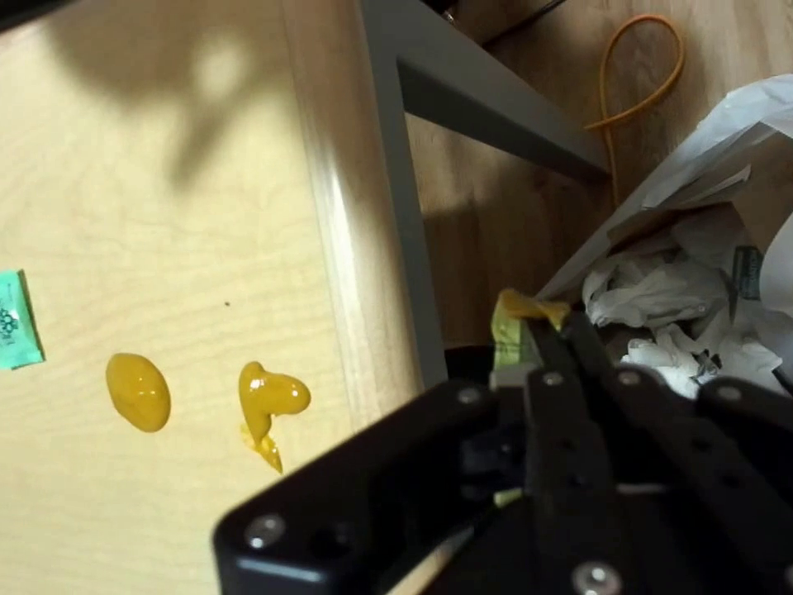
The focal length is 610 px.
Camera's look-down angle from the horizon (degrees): 59 degrees
